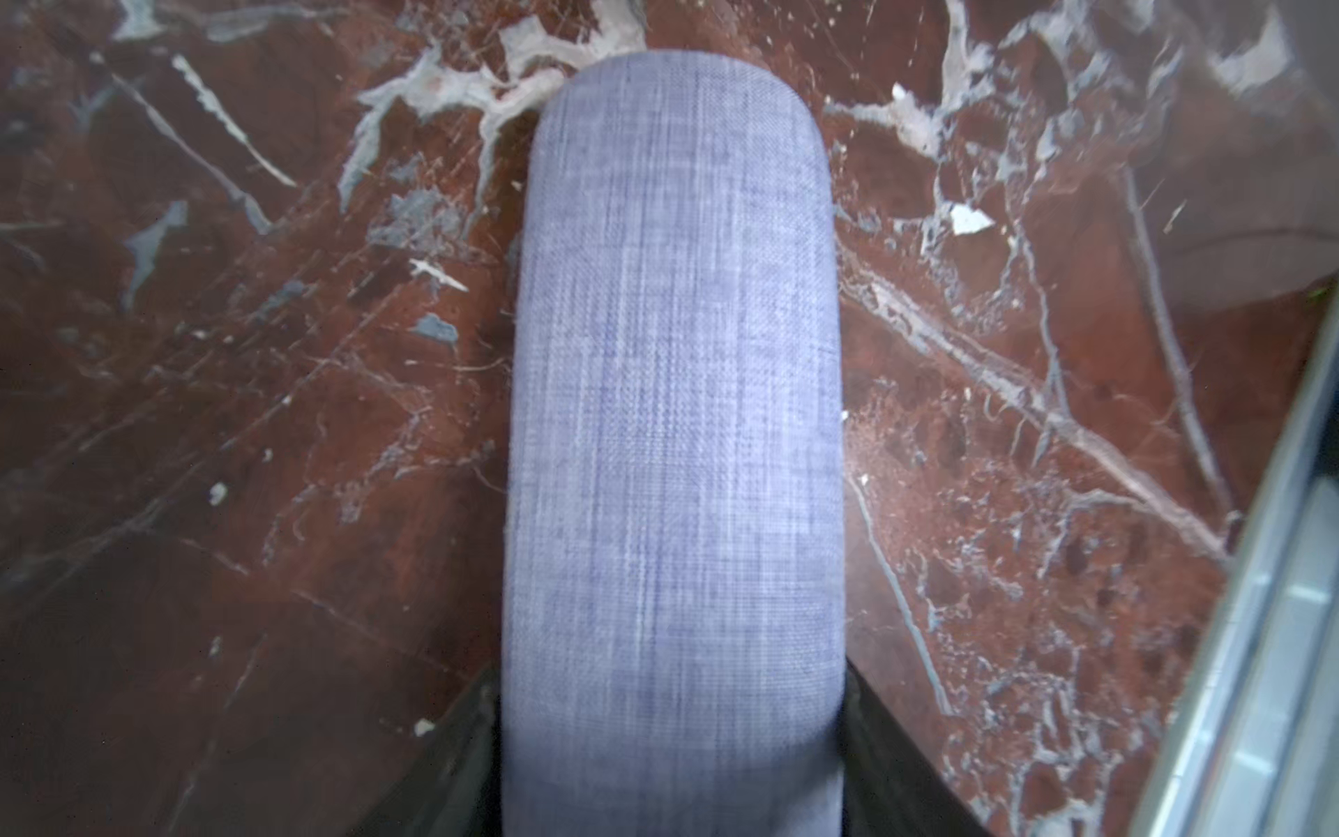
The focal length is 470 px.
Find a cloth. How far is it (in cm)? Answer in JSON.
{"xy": [676, 602], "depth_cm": 6.9}
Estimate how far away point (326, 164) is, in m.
0.102
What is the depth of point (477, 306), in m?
0.107
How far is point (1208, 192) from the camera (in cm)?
18.4
